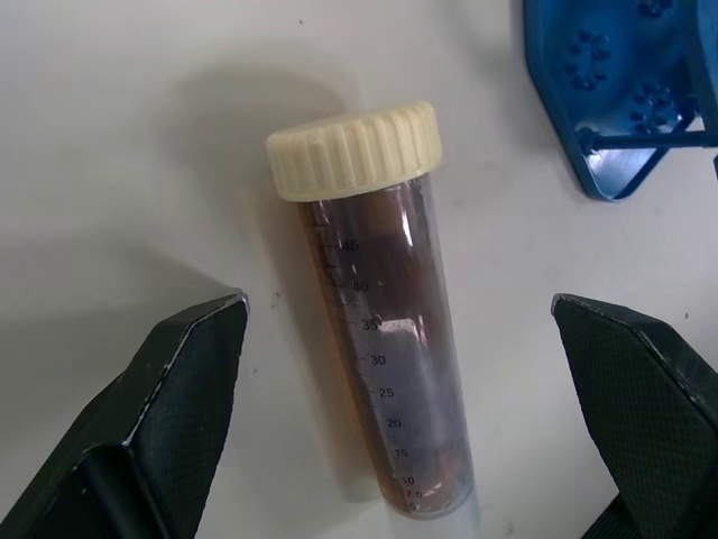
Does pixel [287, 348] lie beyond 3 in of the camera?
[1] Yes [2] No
1
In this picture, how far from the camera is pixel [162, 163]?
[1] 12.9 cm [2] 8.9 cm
2
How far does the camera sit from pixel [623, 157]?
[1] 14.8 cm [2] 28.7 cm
1
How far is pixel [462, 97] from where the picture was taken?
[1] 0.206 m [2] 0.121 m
2
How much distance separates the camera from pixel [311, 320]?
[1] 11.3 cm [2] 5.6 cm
1
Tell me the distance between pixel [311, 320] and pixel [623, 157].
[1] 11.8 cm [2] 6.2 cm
1
